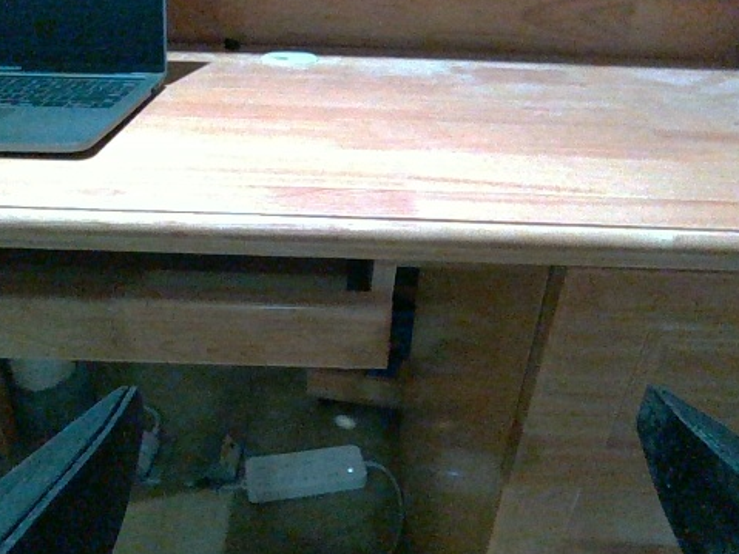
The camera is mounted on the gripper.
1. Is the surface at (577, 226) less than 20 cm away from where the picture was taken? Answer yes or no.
no
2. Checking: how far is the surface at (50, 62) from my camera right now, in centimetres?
56.5 cm
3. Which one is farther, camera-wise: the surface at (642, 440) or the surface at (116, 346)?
the surface at (116, 346)
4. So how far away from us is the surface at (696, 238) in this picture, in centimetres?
34.4 cm
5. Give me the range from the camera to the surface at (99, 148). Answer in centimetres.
40.9 cm
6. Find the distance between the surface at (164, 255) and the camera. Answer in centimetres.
34.4 cm
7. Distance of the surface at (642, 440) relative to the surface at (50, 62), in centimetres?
62.5 cm
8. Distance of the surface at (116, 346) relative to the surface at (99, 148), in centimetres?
14.6 cm
